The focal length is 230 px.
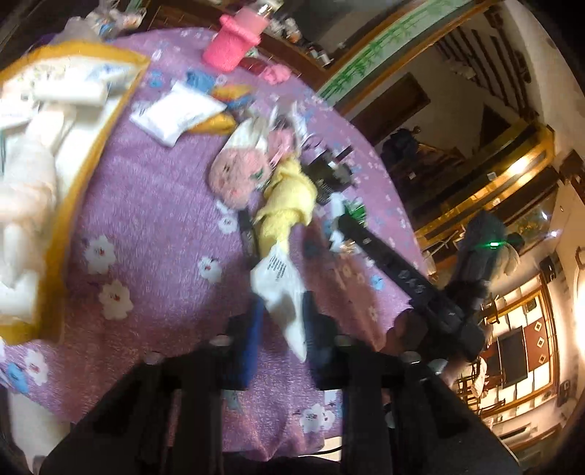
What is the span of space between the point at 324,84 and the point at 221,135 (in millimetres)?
1146

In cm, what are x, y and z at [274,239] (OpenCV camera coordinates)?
(-0.6, 0.0, 18.8)

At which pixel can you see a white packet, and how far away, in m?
(283,292), 0.135 m

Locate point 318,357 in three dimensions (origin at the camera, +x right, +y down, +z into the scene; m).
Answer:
(0.014, 0.044, 0.076)

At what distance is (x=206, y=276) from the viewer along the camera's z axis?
15.1 centimetres

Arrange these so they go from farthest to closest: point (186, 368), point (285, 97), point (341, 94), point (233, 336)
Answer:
1. point (341, 94)
2. point (285, 97)
3. point (233, 336)
4. point (186, 368)

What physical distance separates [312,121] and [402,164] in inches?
118.39

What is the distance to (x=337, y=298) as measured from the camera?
9.05 inches

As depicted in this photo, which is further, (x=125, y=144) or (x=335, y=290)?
(x=335, y=290)

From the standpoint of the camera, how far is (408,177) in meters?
2.908

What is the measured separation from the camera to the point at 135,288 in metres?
0.114

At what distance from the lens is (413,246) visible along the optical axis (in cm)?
53.9

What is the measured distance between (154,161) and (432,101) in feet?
14.669

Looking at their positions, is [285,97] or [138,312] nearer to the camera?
[138,312]

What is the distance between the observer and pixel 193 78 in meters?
0.221

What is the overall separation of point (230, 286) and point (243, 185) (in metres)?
0.084

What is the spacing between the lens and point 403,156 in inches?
108.52

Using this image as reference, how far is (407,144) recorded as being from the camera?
265.4 centimetres
